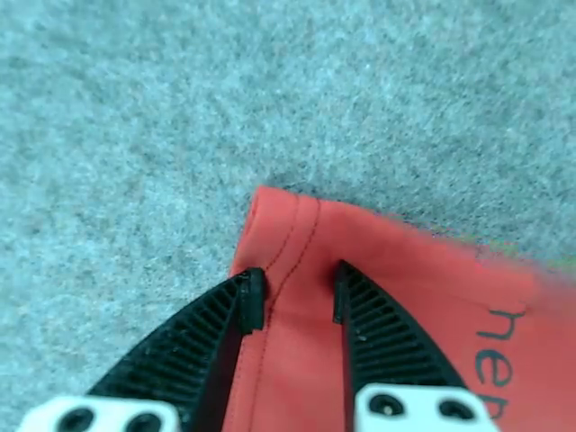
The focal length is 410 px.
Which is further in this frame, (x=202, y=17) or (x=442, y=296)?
(x=442, y=296)

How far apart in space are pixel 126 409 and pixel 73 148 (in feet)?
0.222

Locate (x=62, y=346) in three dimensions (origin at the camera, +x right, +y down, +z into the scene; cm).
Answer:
(-6.5, 4.1, 12.5)

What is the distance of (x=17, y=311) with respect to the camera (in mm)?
120

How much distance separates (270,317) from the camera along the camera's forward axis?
126 mm

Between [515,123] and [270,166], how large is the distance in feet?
0.226

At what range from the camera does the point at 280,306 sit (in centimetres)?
12.5

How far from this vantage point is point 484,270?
0.403 feet

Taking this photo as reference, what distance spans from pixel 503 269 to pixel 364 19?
83 millimetres

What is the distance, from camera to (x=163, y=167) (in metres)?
0.111

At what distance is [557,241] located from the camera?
0.126 meters

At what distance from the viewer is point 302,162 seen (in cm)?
11.3

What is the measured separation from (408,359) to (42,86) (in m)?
0.108

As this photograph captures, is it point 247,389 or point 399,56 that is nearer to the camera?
point 399,56

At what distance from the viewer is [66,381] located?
129 mm

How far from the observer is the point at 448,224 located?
121mm

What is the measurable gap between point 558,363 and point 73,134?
0.162m

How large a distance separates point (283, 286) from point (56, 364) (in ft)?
0.244

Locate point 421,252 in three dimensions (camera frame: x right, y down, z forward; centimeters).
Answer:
(4.2, 1.2, 12.0)

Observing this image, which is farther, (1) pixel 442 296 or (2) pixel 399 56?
(1) pixel 442 296

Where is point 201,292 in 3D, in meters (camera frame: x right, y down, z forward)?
(-0.023, 0.024, 0.123)
